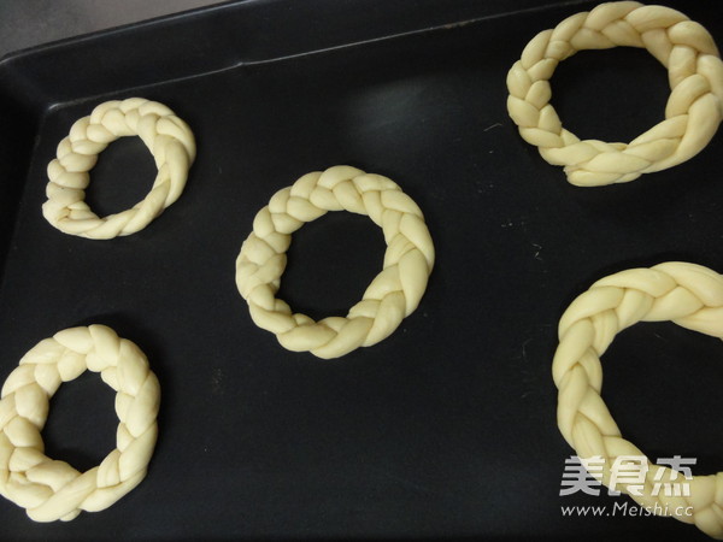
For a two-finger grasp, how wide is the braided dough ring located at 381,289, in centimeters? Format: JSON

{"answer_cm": 10.0}

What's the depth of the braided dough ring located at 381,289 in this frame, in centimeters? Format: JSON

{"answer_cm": 48.8}

